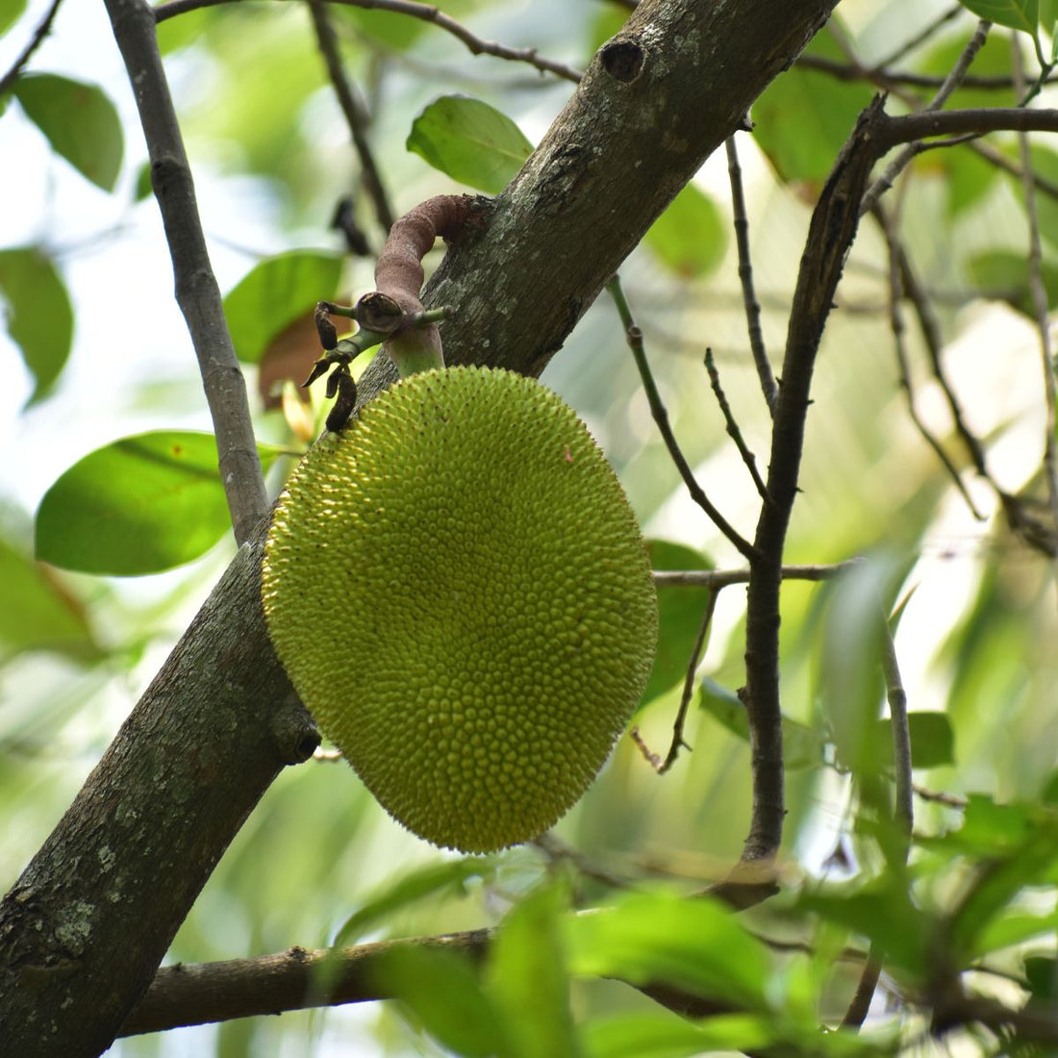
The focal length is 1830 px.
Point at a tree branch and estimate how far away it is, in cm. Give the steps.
Location: (785, 468)
Edge pixels: (743, 855), (880, 98)
Size in pixels = sqrt((880 - 743)**2 + (855 - 98)**2) = 769 px
Real size ~ 39.3 cm
Depth = focal length * real size / size in pixels = 1830 * 39.3 / 769 = 93.5 cm
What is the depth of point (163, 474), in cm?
117.2
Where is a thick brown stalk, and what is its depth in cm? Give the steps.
Location: (411, 279)
Edge pixels: (400, 372), (438, 194)
Size in pixels = sqrt((438 - 400)**2 + (372 - 194)**2) = 182 px
Real size ~ 9.7 cm
Depth = focal length * real size / size in pixels = 1830 * 9.7 / 182 = 97.5 cm
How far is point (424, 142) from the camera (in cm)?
110.8
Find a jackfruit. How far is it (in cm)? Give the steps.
Location: (462, 604)
Edge pixels: (427, 371), (499, 845)
Size in pixels = sqrt((499 - 427)**2 + (845 - 371)**2) = 479 px
Real size ~ 23.7 cm
Depth = focal length * real size / size in pixels = 1830 * 23.7 / 479 = 90.5 cm
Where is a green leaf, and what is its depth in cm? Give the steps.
Location: (136, 505)
Edge pixels: (36, 541), (279, 450)
Size in pixels = sqrt((279 - 36)**2 + (541 - 450)**2) = 259 px
Real size ~ 16.6 cm
Depth = focal length * real size / size in pixels = 1830 * 16.6 / 259 = 117.3 cm
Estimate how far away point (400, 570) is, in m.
0.903
